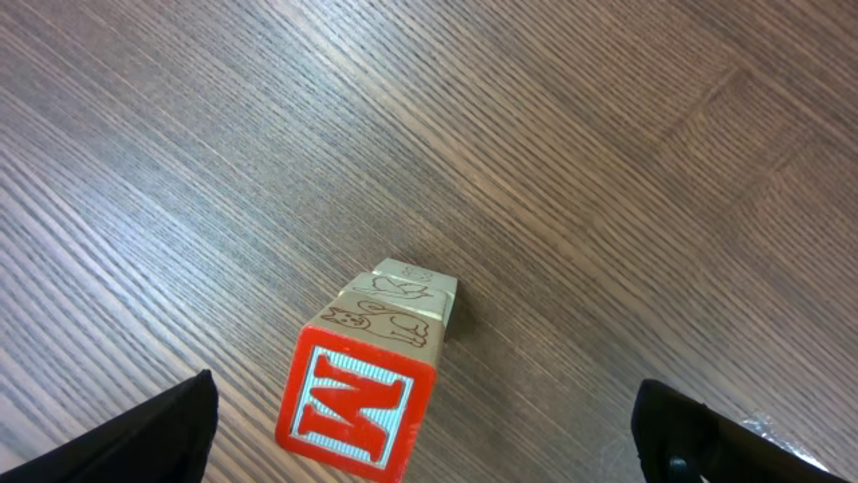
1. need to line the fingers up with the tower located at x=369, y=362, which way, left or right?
left
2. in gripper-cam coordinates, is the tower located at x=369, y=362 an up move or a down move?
up
